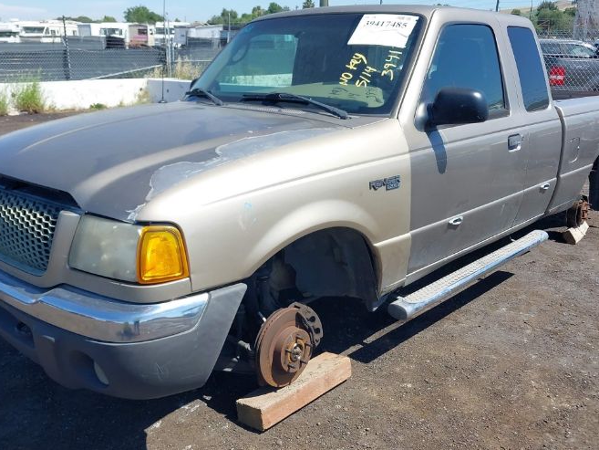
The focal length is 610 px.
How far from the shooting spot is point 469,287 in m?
4.82

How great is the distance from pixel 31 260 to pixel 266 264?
1037mm

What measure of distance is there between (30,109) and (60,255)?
45.4ft

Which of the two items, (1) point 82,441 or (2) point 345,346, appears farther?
(2) point 345,346

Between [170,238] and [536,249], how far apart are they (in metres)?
4.33

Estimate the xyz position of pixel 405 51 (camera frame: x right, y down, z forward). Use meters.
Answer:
(0.60, -0.99, 3.49)

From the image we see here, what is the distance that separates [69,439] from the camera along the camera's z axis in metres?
2.93

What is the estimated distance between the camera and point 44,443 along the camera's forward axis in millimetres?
2892

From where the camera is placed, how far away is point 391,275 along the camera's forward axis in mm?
3361

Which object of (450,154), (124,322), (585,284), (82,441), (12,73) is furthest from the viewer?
(12,73)

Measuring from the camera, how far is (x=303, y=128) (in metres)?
3.09

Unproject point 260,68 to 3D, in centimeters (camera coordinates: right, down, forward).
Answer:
(-26, -106, 410)

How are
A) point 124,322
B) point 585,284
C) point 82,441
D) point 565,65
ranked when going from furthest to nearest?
point 565,65
point 585,284
point 82,441
point 124,322

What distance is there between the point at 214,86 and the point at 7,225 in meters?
1.85

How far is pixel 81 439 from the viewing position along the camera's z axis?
293 centimetres

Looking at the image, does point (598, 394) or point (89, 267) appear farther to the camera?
point (598, 394)

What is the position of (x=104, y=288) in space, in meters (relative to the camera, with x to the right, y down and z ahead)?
(-0.76, 0.25, 2.38)

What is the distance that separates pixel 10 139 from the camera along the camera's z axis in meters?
3.23

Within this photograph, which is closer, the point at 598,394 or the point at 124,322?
the point at 124,322

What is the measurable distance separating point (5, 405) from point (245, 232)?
5.53ft

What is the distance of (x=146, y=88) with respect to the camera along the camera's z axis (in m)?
16.6

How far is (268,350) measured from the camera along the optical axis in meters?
2.90

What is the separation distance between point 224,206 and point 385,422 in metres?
1.41
